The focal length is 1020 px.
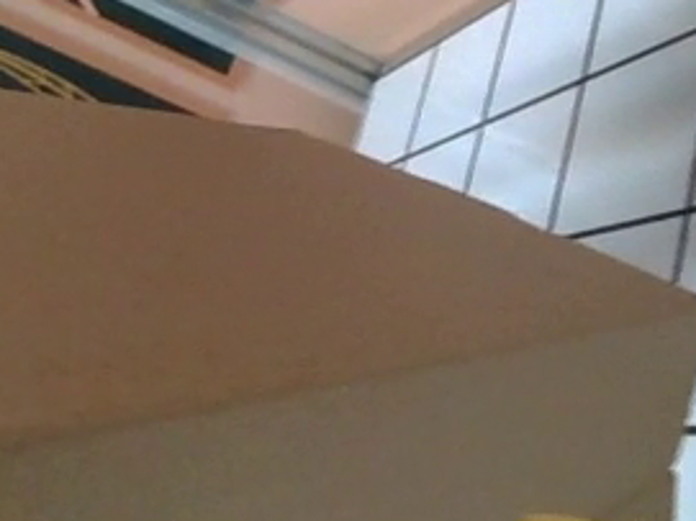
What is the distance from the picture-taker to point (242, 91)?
2.969ft

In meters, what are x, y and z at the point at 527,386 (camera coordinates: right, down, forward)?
(0.030, 0.021, 0.178)

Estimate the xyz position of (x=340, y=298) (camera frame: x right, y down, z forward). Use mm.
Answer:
(-2, 6, 169)

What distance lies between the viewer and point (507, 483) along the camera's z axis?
0.590ft

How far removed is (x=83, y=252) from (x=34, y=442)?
0.058m

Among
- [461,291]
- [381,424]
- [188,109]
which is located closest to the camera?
[381,424]

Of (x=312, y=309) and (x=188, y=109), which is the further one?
(x=188, y=109)

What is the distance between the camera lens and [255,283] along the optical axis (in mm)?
163

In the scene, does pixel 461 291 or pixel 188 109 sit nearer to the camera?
pixel 461 291

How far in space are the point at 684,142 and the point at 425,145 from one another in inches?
10.80

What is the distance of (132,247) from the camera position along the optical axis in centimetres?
15.9

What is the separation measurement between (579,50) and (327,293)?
47.0 cm

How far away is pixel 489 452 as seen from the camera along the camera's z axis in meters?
0.172

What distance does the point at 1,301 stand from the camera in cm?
12.0

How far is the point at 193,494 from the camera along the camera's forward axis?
114mm

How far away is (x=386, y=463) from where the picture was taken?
14.6cm

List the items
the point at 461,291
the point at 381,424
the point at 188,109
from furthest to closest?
the point at 188,109
the point at 461,291
the point at 381,424

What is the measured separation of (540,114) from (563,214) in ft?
0.283

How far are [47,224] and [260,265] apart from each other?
0.038 meters

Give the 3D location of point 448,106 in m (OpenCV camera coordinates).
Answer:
(0.070, -0.110, 0.727)

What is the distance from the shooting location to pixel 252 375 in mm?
125

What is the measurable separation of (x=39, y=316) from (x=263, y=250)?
0.068m

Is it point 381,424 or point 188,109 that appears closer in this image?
point 381,424
